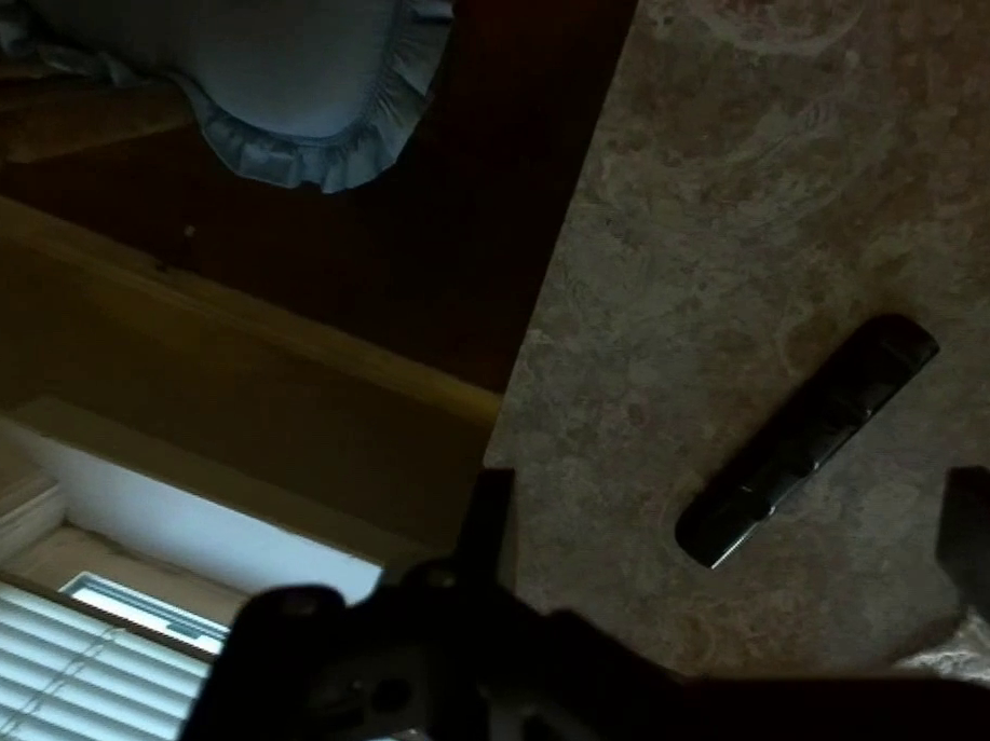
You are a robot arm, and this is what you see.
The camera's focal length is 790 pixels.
Would the bar make it through a 0.093m-wide passage?
A: Yes
B: No
A: Yes
depth from camera for the bar
A: 0.361m
B: 0.529m
B: 0.529m
Estimate the physical length of the bar from the picture.
A: 0.224m
B: 0.337m
A: 0.224m
